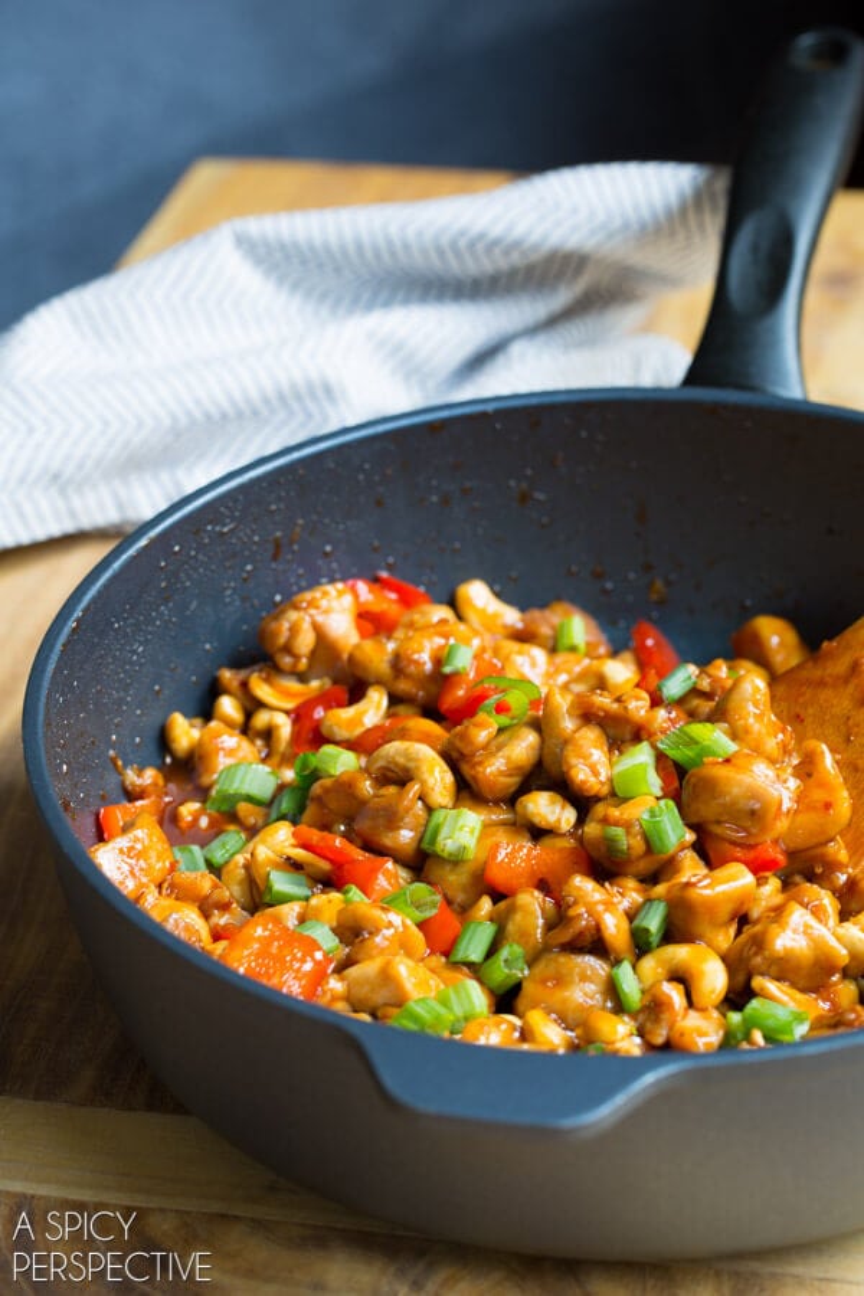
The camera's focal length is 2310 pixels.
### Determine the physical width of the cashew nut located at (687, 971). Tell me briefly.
About 0.016 meters across.

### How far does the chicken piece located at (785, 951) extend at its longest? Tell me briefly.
0.033 meters, roughly.

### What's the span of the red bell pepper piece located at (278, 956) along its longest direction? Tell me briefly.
Somewhere around 0.029 meters.

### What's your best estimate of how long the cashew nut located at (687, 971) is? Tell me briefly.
Roughly 0.025 meters at its longest.

